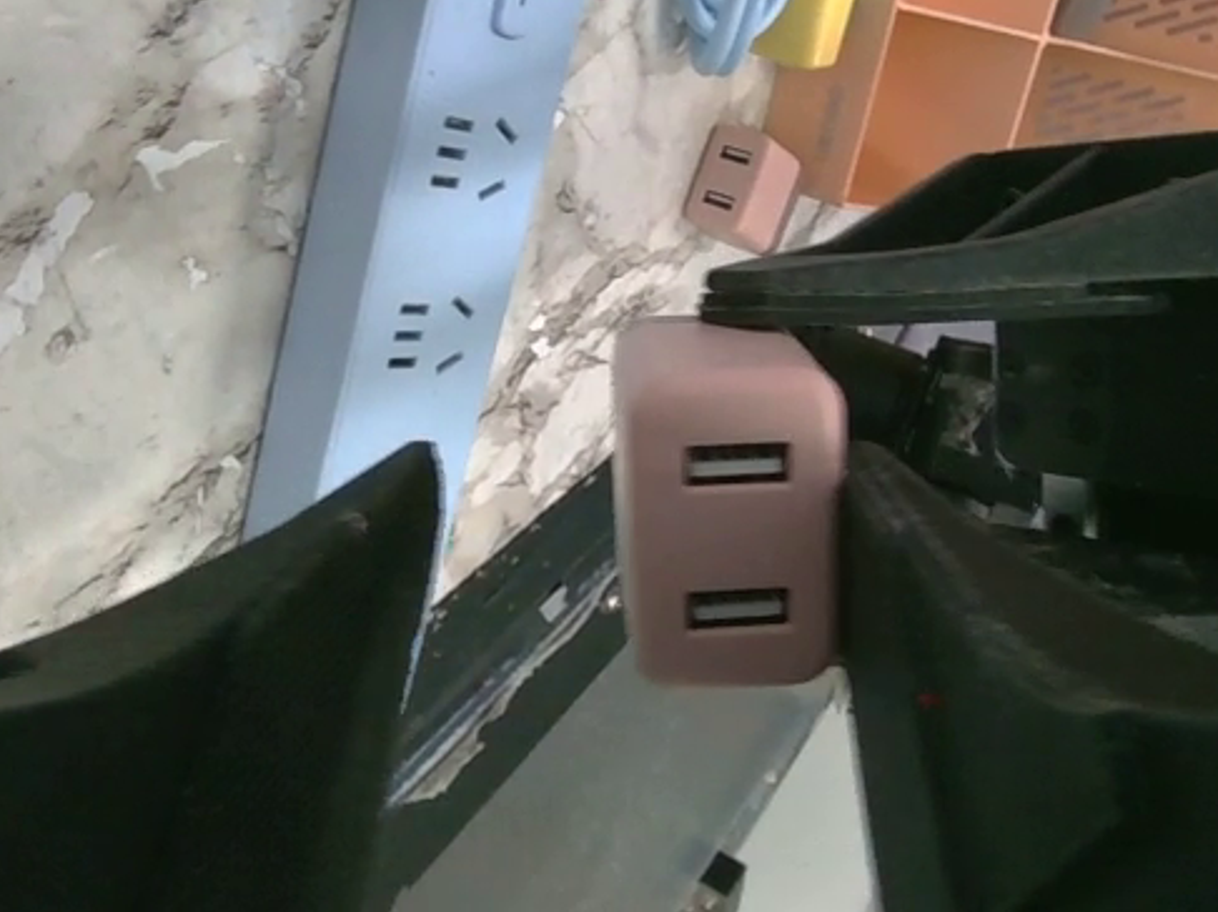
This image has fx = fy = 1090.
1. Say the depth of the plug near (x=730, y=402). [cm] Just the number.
12.5
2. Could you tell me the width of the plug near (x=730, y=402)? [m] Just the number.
0.026
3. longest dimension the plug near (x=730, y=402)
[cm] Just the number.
4.3
